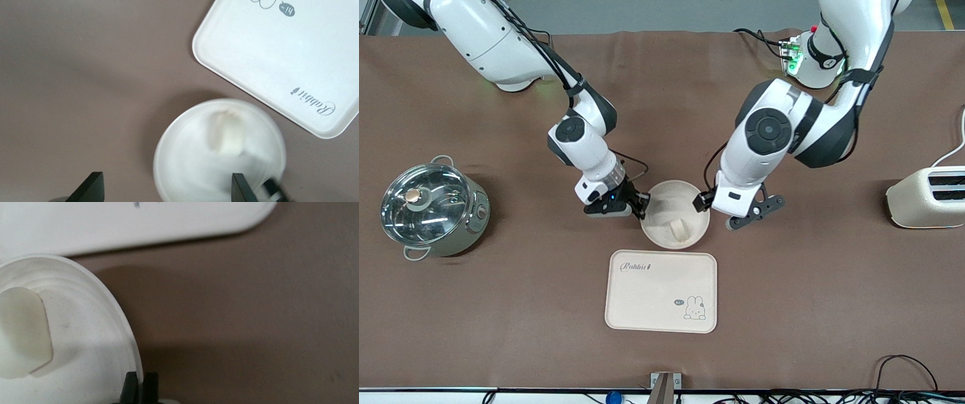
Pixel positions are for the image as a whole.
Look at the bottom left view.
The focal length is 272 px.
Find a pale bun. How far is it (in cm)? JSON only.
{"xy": [12, 333], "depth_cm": 18.4}
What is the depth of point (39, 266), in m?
0.206
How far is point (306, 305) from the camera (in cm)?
17.7
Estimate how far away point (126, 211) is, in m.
0.230
